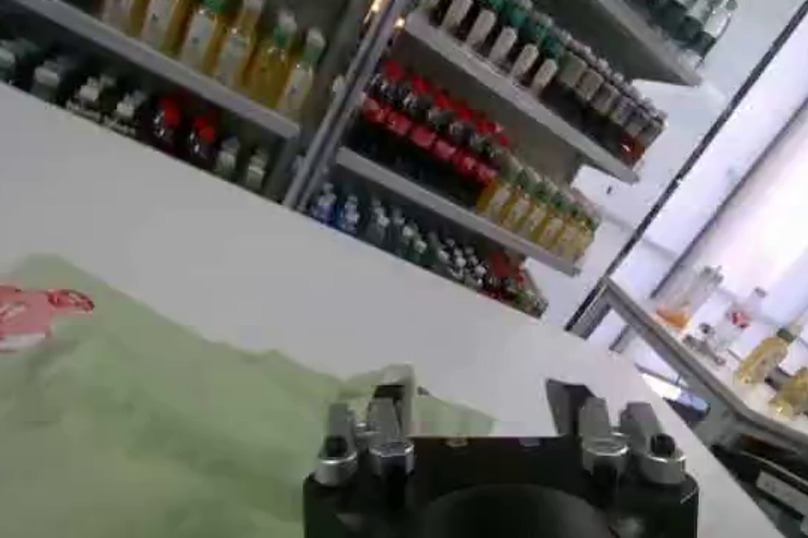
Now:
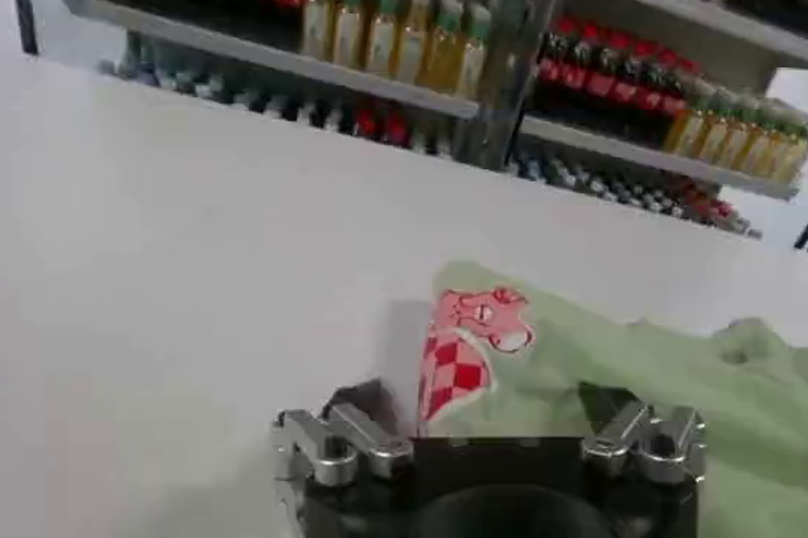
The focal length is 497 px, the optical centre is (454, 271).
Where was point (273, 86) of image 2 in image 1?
[63, 43]
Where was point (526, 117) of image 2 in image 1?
[347, 151]
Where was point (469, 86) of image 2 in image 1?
[292, 105]
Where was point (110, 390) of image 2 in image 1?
out of view
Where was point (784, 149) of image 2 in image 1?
[574, 233]
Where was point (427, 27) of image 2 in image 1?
[256, 36]
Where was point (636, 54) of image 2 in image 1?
[459, 118]
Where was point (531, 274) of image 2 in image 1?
[199, 289]
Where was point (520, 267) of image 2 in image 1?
[190, 280]
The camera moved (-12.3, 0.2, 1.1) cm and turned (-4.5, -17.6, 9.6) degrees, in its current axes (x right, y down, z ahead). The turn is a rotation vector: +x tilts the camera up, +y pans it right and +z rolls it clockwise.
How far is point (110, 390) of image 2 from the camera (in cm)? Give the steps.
Match in image 1: out of view, so can't triangulate
Estimated depth: about 19.1 cm
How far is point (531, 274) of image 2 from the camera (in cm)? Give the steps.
Match in image 1: (199, 289)
Lens distortion: small
Corrected for the turn = (199, 289) rotated by (4.5, 17.6, -9.6) degrees = (373, 276)
Parallax in x = 373 - 531 = -158 px
Pixels from centre = 373 - 454 = -81 px
Depth = (focal length * move right - pixels from centre * move ahead) / parallax = (497 * (-12.3) - (-81) * 1.1) / (-158) = (-6113.1 - (-89.1)) / (-158) = -6024 / (-158) = 38.1 cm
